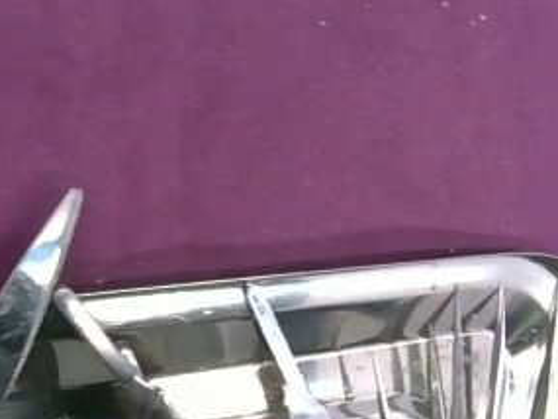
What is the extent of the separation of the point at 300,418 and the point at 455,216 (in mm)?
60

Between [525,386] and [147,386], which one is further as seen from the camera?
[525,386]

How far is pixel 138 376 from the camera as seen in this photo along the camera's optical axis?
149 millimetres

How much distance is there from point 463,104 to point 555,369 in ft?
0.235

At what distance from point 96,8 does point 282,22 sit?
0.128 feet

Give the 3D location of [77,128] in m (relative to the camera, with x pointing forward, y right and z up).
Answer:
(0.144, -0.038, 0.016)

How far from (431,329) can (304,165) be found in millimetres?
52

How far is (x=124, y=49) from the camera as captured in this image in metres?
0.147

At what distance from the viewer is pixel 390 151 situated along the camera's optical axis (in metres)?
0.178

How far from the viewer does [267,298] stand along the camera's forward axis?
0.539ft

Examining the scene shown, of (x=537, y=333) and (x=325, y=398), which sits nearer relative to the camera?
(x=325, y=398)

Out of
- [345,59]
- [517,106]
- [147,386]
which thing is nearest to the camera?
[147,386]

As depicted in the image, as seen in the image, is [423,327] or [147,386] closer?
[147,386]

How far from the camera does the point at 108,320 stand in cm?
14.8

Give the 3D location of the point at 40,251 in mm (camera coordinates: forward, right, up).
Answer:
(138, -44, -8)

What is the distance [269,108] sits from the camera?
16.3 cm

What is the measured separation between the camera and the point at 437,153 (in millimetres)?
184

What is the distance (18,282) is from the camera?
0.444ft

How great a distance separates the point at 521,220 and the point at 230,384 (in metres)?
0.085

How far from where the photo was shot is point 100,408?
14.9cm

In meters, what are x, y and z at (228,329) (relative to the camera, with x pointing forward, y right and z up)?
(0.161, -0.011, -0.026)

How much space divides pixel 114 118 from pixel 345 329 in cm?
7.0

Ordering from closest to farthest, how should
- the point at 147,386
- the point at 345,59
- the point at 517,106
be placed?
the point at 147,386, the point at 345,59, the point at 517,106
